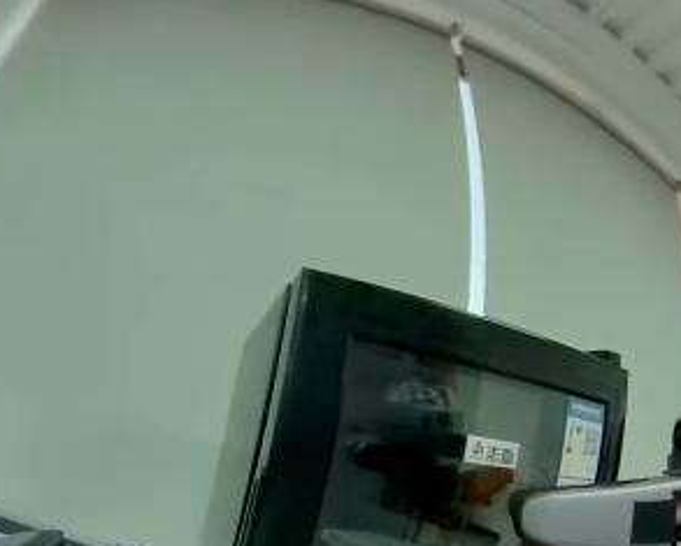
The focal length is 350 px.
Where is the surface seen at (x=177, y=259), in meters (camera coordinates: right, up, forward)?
(-0.403, 0.049, 0.841)

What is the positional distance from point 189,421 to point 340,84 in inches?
46.31

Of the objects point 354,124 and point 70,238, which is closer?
point 70,238

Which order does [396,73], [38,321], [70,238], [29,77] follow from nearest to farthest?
[38,321] → [70,238] → [29,77] → [396,73]

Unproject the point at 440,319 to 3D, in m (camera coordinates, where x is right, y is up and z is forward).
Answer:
(0.077, -0.034, 0.286)

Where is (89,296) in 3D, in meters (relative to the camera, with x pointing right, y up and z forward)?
(-0.611, -0.032, 0.726)

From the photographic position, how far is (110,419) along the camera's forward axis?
653mm

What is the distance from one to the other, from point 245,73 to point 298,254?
0.66 meters

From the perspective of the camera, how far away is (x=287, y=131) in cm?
108.8

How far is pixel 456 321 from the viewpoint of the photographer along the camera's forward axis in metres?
0.29

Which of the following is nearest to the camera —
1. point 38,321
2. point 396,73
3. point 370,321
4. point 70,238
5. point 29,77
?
point 370,321

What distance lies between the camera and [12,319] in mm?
629

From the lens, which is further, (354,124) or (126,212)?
(354,124)

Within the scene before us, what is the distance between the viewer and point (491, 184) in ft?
4.33

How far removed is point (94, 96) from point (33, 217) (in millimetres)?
461

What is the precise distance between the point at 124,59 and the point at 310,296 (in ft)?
4.13

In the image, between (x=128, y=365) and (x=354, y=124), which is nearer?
(x=128, y=365)

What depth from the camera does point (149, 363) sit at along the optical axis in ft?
2.40

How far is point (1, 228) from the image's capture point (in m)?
0.69

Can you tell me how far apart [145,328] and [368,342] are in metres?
0.70

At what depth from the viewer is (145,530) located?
23.58 inches

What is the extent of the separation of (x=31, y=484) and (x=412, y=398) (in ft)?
3.01

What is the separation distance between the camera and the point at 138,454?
65.2 centimetres
